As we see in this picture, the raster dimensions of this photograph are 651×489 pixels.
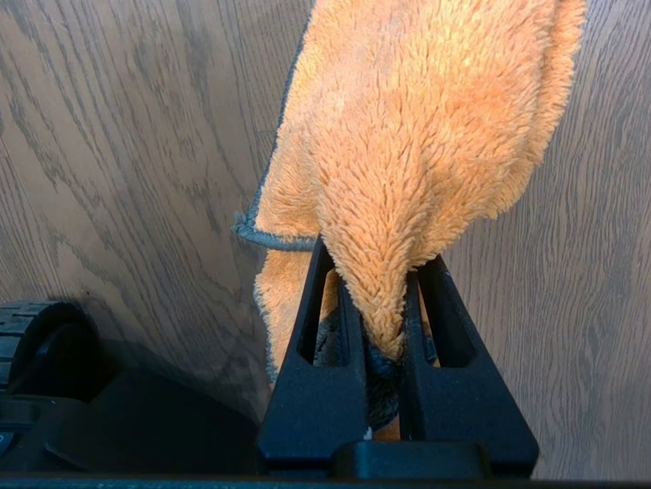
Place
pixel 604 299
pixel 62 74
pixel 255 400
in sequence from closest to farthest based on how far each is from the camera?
pixel 62 74 < pixel 604 299 < pixel 255 400

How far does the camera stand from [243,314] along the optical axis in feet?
1.675

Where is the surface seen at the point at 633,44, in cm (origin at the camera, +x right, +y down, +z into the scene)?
(26.1, -17.0, 36.2)

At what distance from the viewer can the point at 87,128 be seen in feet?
1.402

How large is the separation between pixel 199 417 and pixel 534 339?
0.398 metres

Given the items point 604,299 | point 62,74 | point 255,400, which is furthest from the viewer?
point 255,400

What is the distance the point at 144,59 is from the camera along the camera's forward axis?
39.8cm

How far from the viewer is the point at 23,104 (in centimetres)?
42.0

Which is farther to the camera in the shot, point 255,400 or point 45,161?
point 255,400

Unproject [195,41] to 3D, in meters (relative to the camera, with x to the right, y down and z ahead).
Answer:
(-0.115, -0.180, 0.389)

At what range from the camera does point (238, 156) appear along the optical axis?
432 millimetres

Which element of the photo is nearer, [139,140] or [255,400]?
[139,140]

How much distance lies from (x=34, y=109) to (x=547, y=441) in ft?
2.300

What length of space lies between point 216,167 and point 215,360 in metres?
0.244

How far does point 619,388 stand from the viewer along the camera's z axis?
0.522 metres

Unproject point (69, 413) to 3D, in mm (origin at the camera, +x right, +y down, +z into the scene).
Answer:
(-225, 149, 384)

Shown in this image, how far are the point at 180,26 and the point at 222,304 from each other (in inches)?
11.33

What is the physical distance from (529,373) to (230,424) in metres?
0.366

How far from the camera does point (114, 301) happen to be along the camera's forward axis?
511 mm

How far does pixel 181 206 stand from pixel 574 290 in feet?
1.404

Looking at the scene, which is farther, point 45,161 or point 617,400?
point 617,400

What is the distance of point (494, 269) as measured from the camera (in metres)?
0.456

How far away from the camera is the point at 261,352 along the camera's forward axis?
20.89 inches
